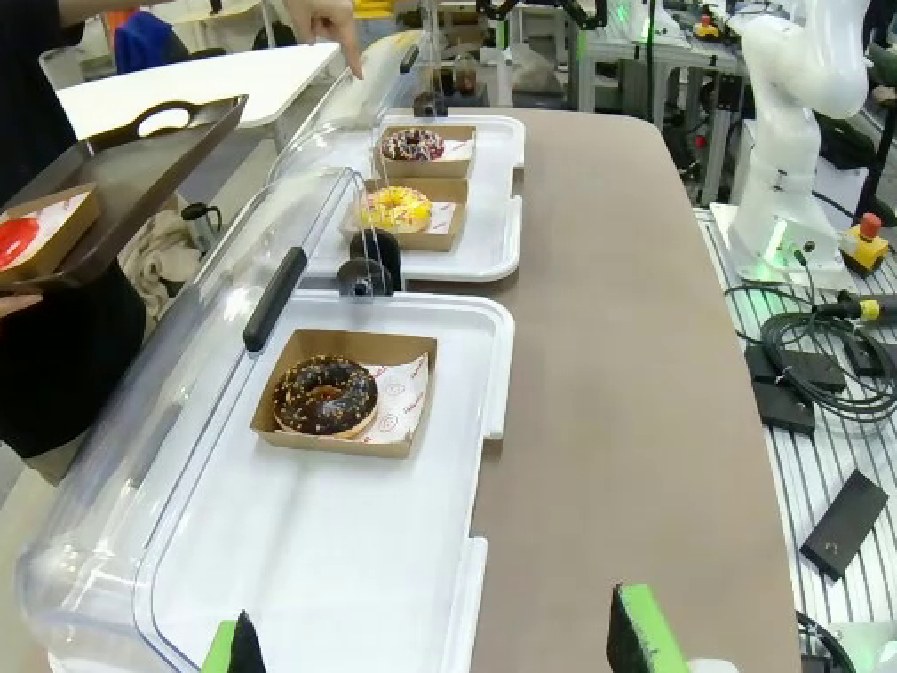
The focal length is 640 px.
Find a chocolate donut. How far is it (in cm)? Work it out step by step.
Pixel: (325, 395)
Edge pixels: (272, 395), (377, 395)
Size in pixels = 377 - 272 = 105 px
Actual size ≈ 9.3 cm
Depth = focal length × actual size / size in pixels = 640 × 9.3 / 105 = 56.7 cm
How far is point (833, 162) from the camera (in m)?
1.68
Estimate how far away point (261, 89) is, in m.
1.27
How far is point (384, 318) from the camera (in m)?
0.64
